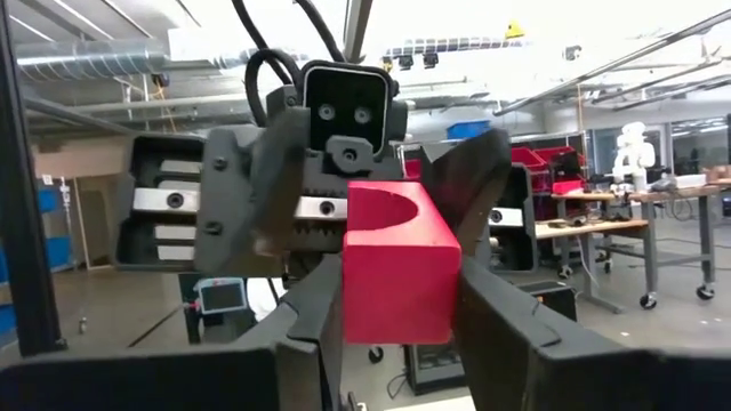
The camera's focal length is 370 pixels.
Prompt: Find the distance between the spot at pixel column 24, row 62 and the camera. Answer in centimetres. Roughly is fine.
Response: ~356 centimetres

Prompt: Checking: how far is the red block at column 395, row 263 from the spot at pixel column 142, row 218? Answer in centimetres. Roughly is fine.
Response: ~12 centimetres

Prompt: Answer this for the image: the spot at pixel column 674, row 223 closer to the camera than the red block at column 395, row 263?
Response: no

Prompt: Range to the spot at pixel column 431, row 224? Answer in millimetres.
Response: ~107 millimetres

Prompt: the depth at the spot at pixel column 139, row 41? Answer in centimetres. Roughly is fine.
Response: ~363 centimetres

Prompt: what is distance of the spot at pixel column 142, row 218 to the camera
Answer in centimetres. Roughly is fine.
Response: ~15 centimetres

